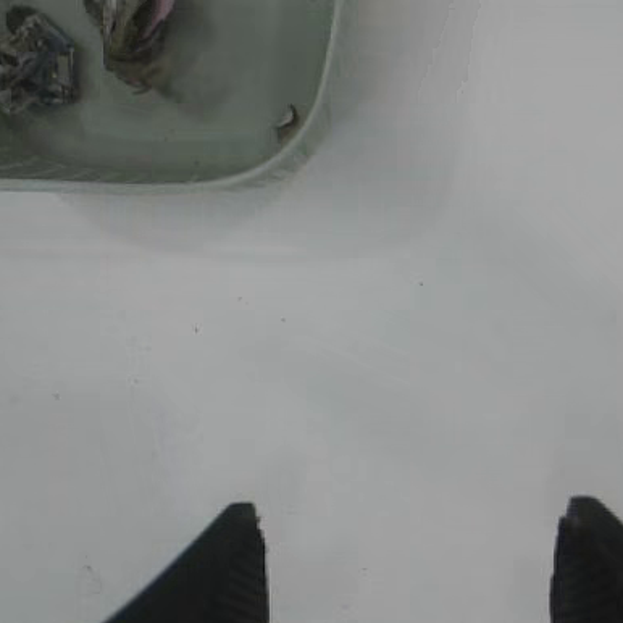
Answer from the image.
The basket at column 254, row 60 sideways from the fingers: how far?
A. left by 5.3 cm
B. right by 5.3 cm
A
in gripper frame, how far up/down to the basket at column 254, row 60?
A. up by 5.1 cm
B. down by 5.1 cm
A
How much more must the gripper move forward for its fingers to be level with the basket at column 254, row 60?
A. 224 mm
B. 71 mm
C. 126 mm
A
